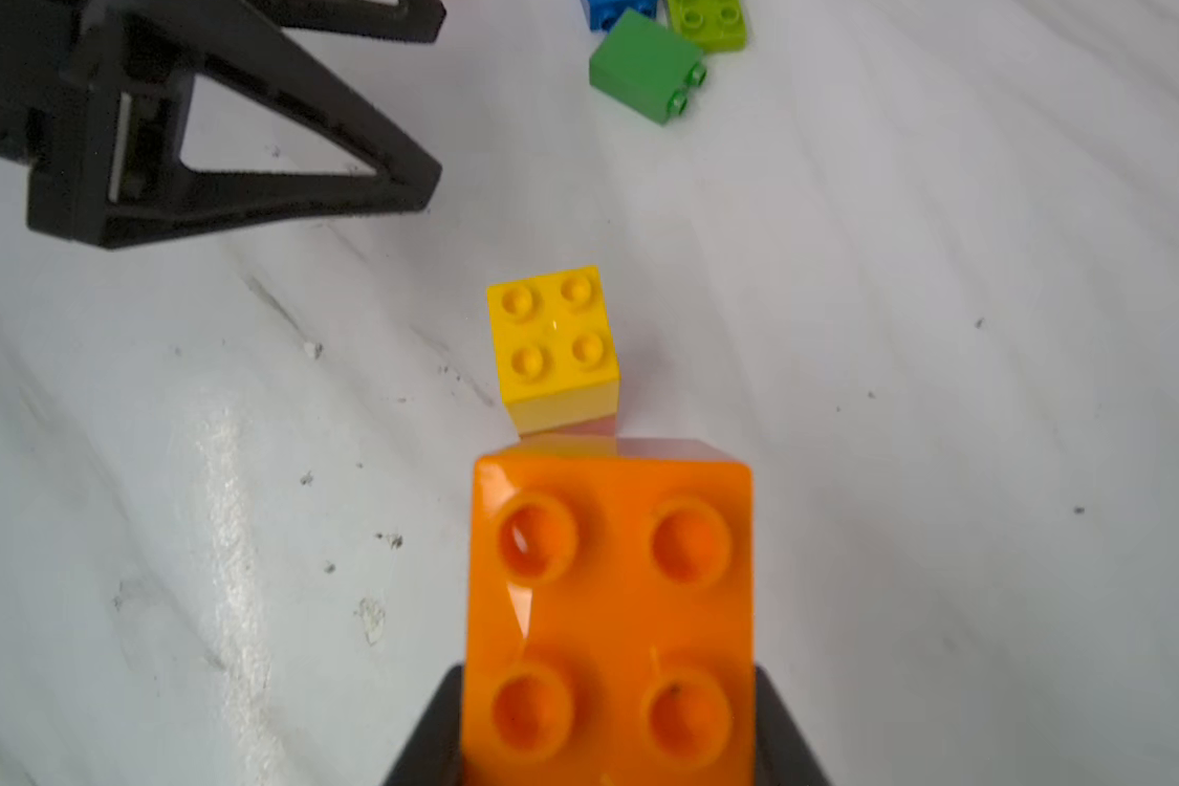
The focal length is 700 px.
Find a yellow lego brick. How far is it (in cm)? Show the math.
Position in the image: (550, 321)
Opposite edges: (497, 362), (612, 339)
Size in the image = √((612 − 497)² + (362 − 339)²) = 117 px
Actual size ≈ 3.0 cm
Depth = focal length × actual size ÷ size in the image = 700 × 3.0 ÷ 117 = 17.9 cm
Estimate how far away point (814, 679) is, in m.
0.229
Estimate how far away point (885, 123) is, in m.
0.301
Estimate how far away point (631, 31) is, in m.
0.298
